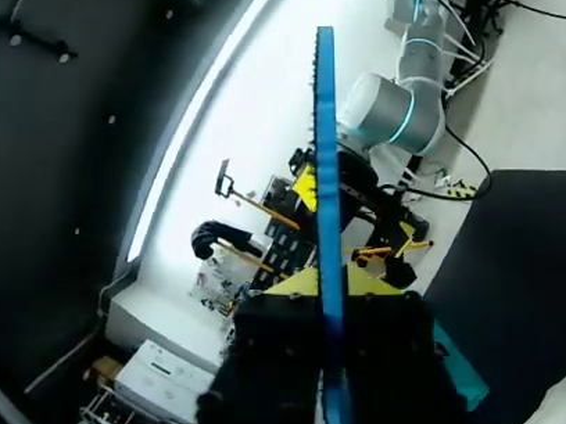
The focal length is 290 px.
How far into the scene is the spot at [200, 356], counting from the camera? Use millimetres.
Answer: 3105 millimetres.
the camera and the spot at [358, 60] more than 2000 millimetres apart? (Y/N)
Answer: Y.
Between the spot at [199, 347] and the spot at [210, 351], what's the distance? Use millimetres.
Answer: 144 millimetres.
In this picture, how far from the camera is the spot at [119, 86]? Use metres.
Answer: 2.681 metres.
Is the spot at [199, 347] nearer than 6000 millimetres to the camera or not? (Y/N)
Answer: Y.
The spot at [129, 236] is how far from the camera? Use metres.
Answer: 3.151 metres.
